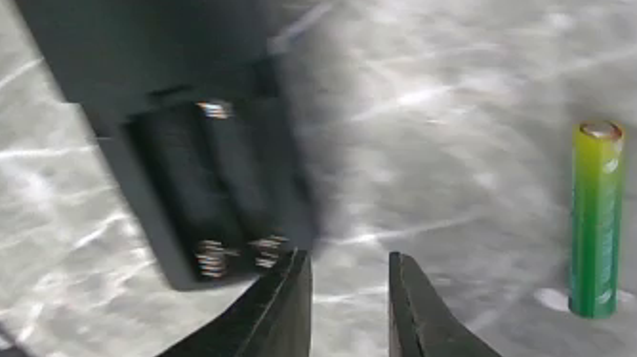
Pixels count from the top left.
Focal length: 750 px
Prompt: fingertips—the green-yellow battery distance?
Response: Straight-line range from the fingertips to the green-yellow battery: 0.054 metres.

